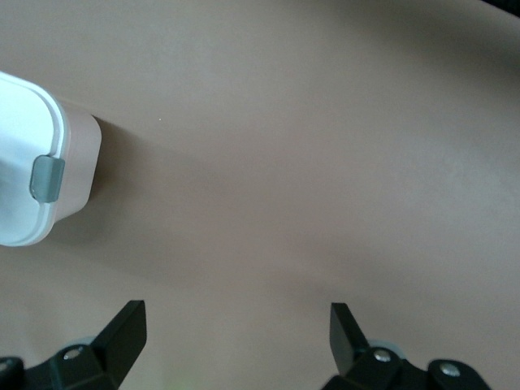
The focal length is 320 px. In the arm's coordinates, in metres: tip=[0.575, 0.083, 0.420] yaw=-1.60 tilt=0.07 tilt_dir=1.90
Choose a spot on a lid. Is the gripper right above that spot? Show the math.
Lid: at (33, 125)
Going straight down, the gripper lands at: (268, 197)
Offset right in the image ≈ -0.322 m
Offset up in the image ≈ 0.122 m
Image right, in the arm's axes = (cos(yaw), sin(yaw)) = (cos(-1.60), sin(-1.60)) = (-0.029, -1.000)
Image up, in the arm's axes = (-sin(yaw), cos(yaw)) = (1.000, -0.029)
Move = offset right · image right + offset up · image up = -0.322 · (-0.029, -1.000) + 0.122 · (1.000, -0.029) = (0.131, 0.318) m
Target = tip + move = (0.575, 0.083) + (0.131, 0.318) = (0.706, 0.401) m
Distance to move = √(0.131² + 0.318²) = 0.344 m
Lined up (within 0.02 m)? 0.344 ≥ 0.02, so no
